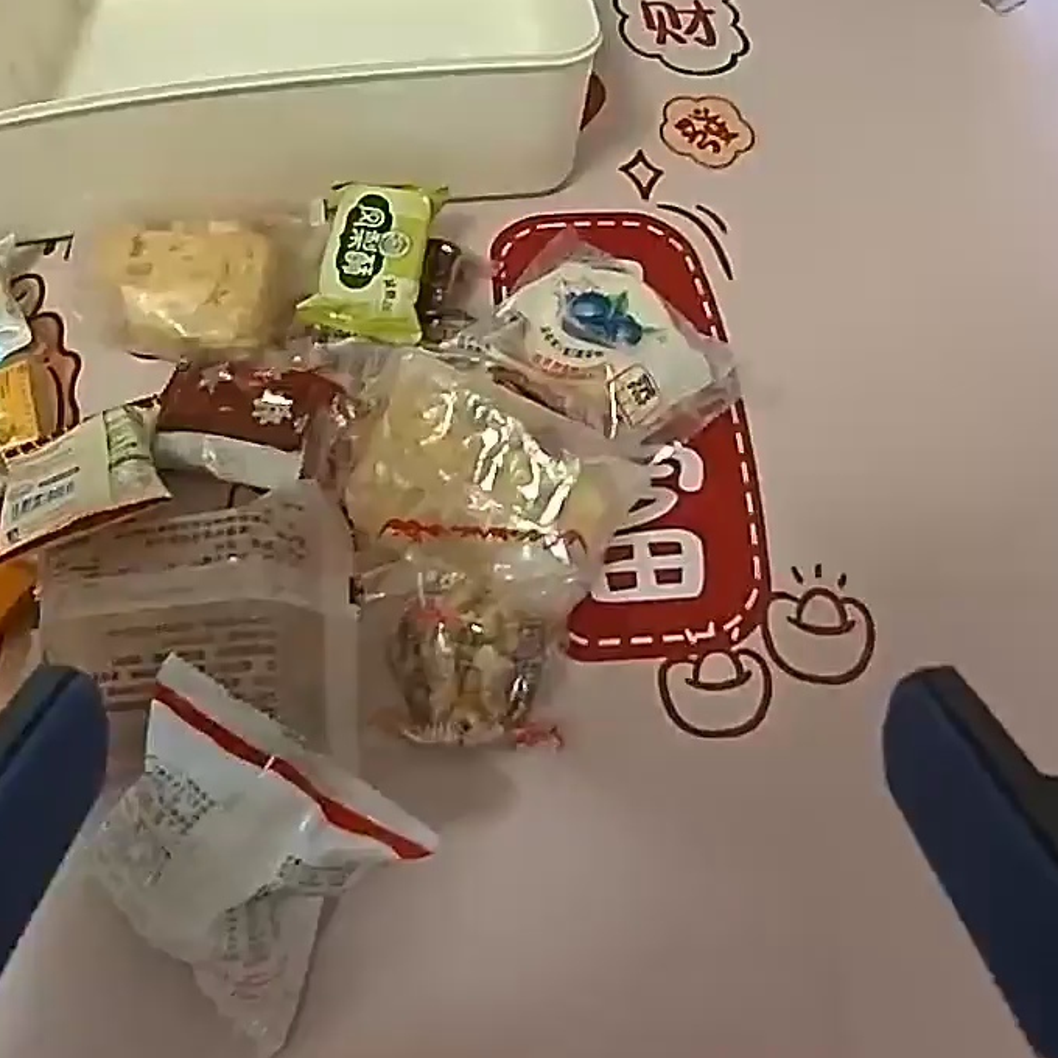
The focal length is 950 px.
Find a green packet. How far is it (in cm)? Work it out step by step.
Location: (375, 251)
Edges: (322, 250), (423, 267)
Apparent size = √((423 - 322)² + (267 - 250)²) = 102 px
True size ≈ 4.0 cm
Distance = focal length × true size / apparent size = 950 × 4.0 / 102 = 37.3 cm
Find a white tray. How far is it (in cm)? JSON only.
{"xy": [262, 27], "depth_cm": 51.2}
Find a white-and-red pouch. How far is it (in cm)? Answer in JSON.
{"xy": [227, 848], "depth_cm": 21.4}
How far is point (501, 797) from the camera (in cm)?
28.4
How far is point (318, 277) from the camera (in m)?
0.385
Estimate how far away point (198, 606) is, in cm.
27.3
